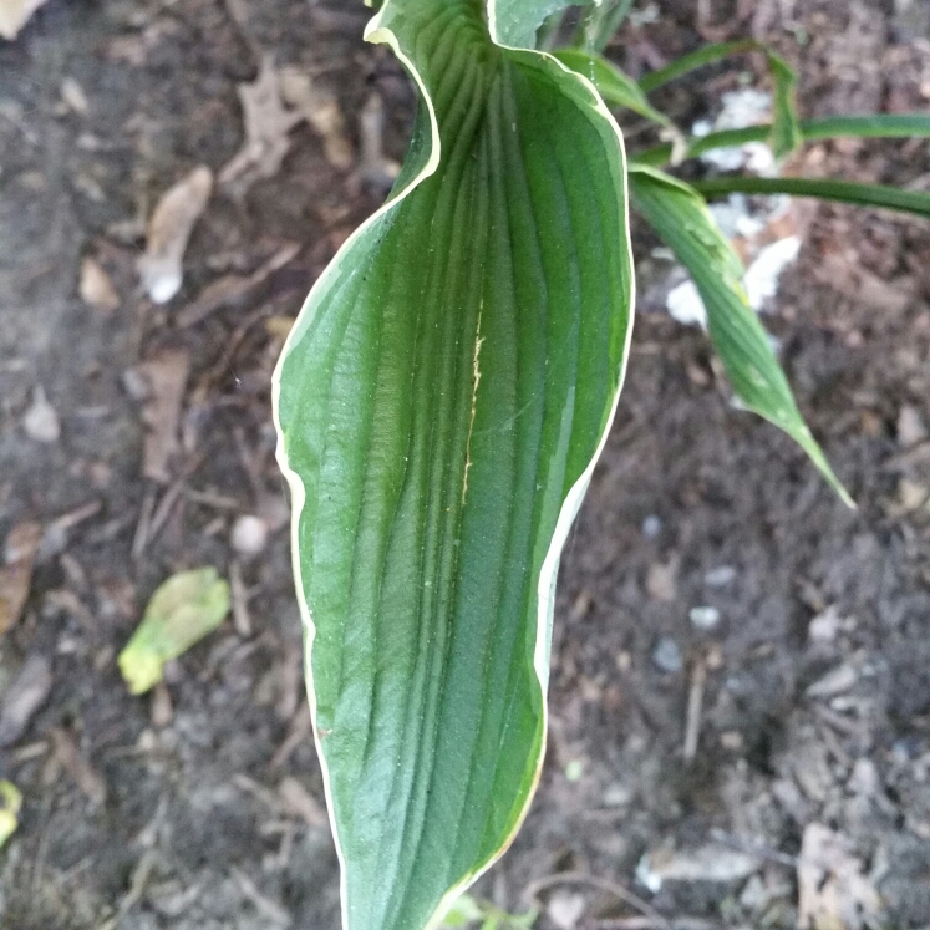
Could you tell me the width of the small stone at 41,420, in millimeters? 10mm, roughly.
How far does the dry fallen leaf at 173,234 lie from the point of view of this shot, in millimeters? Approximately 377mm.
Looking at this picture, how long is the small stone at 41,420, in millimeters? It comes to about 16mm.
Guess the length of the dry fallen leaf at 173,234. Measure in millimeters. It's 41mm long.
